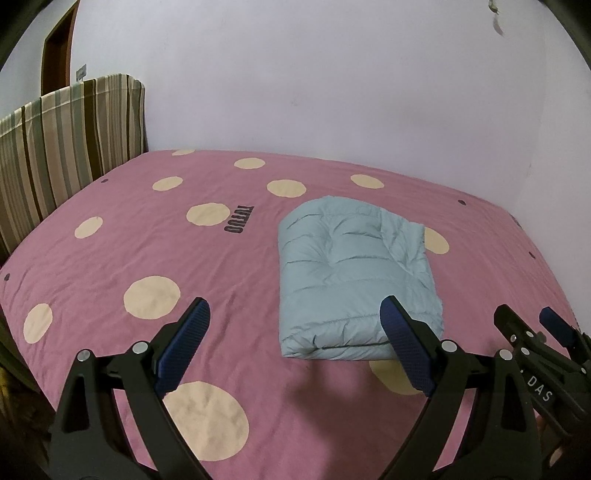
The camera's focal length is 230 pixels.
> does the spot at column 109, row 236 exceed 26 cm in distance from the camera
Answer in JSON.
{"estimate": true}
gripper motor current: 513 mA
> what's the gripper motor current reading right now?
the gripper motor current is 513 mA.
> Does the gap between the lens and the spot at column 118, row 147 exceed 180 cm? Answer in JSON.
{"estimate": false}
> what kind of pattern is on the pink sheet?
cream polka dots
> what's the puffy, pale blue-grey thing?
a folded quilted fabric item
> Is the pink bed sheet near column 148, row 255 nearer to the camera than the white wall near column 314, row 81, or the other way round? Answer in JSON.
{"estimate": "pink bed sheet"}
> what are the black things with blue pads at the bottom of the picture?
the gripper's fingers
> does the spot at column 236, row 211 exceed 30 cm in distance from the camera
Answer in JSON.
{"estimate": true}
